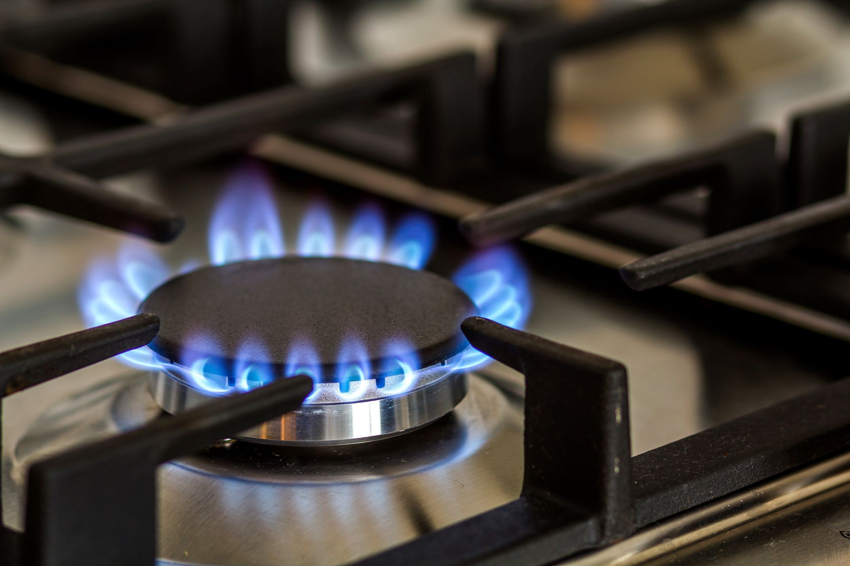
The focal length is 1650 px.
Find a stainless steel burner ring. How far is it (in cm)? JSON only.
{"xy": [339, 415], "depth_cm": 33.2}
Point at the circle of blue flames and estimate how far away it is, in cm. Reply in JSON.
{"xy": [316, 238], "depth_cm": 43.3}
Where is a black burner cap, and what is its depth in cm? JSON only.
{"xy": [308, 313], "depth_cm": 35.1}
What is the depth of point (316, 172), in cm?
50.1
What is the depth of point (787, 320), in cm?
39.8
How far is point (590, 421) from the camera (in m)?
0.300
